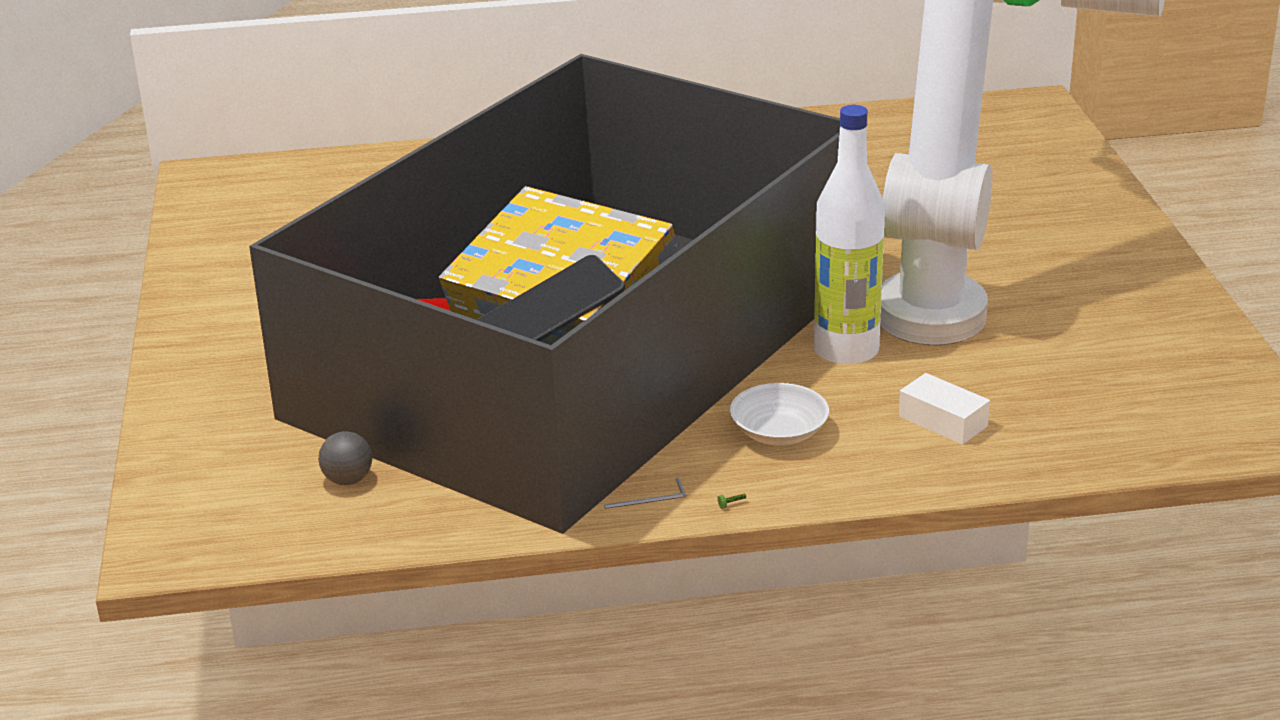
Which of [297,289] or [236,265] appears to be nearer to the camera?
[297,289]

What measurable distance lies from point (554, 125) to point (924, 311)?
1.757 feet

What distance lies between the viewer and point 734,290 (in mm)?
2200

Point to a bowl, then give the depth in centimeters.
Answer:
(779, 413), 220.9 centimeters

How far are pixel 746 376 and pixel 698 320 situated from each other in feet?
0.517

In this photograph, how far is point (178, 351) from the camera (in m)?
2.366

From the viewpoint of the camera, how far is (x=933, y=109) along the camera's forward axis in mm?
2238

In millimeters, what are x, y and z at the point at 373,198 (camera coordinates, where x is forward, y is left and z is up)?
(2262, 301, 183)

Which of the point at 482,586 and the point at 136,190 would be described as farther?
the point at 136,190

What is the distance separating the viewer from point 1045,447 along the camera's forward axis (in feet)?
7.046

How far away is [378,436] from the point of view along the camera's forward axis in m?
2.141

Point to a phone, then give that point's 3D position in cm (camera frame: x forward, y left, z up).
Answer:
(558,300), at (209.0, 8.5, 6.2)

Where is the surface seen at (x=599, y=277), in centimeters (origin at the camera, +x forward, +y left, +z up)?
(210.0, 4.3, 8.7)

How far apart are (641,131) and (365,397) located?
0.599m

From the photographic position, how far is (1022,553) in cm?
340.1

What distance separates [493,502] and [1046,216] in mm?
917

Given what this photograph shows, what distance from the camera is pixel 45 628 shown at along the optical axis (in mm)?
3326

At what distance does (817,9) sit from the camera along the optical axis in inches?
111.42

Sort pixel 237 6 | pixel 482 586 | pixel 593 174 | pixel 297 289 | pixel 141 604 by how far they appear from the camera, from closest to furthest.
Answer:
pixel 141 604 < pixel 297 289 < pixel 593 174 < pixel 482 586 < pixel 237 6
